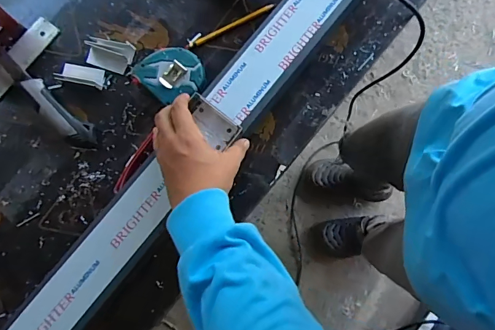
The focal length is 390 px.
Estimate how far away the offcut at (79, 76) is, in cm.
54.5
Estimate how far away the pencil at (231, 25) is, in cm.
56.4
